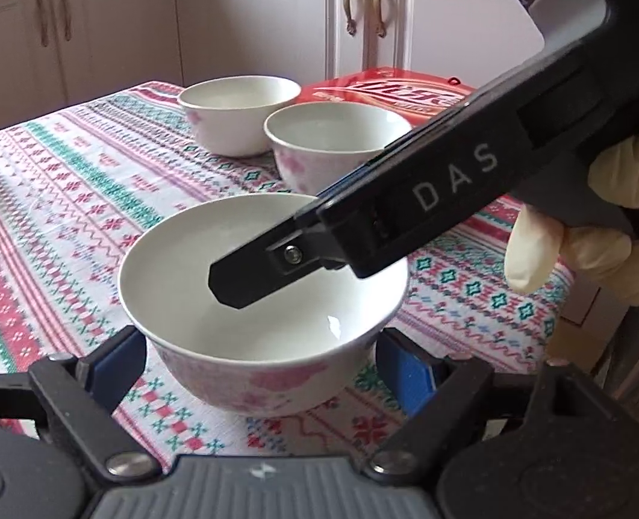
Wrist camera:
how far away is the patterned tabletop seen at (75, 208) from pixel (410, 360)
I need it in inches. ~11.7 in.
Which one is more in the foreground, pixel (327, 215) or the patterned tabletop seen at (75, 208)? Pixel (327, 215).
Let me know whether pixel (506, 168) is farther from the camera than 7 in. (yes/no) No.
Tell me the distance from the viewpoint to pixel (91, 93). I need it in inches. ~39.7 in.
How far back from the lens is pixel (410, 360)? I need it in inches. ~4.7 in.
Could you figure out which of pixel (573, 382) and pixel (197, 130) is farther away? Pixel (197, 130).
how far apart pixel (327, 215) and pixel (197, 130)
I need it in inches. ~11.8 in.
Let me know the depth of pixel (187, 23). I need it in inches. ~43.3 in.
